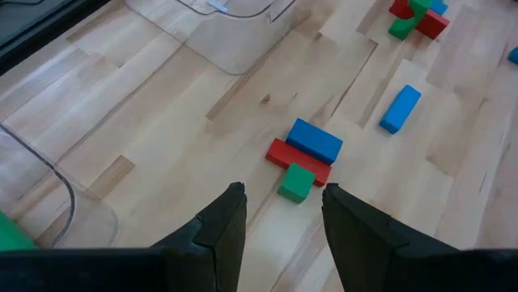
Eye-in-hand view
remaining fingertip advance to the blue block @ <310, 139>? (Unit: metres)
Approximately 0.188 m.
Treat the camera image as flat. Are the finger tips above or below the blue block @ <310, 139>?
Below.
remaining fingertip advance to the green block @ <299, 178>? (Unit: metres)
Approximately 0.156 m.
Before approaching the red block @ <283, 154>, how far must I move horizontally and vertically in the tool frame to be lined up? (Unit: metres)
0.015 m right, 0.054 m down.
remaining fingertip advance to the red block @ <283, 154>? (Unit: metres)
Approximately 0.185 m.
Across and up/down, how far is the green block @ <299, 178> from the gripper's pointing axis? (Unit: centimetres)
3.0 cm right, 7.0 cm down.
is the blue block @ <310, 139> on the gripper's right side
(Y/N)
Y.
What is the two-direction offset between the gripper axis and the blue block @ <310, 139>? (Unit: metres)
0.045 m right, 0.037 m down.
